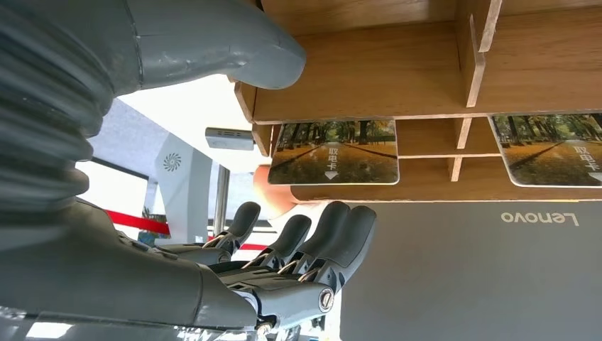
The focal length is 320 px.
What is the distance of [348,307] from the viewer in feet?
0.991

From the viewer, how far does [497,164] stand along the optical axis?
18.2cm

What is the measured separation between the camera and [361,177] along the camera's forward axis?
129 millimetres

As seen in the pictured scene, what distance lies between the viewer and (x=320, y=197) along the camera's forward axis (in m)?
0.199
